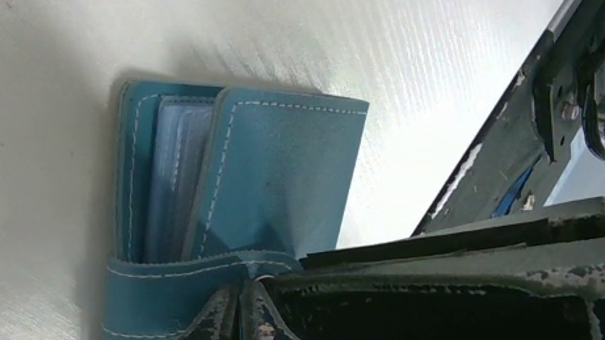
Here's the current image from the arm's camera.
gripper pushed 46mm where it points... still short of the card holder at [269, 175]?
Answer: No.
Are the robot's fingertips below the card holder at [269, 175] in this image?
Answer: Yes.
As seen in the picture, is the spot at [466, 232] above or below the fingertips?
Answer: Above.
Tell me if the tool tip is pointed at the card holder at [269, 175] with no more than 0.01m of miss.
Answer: No.
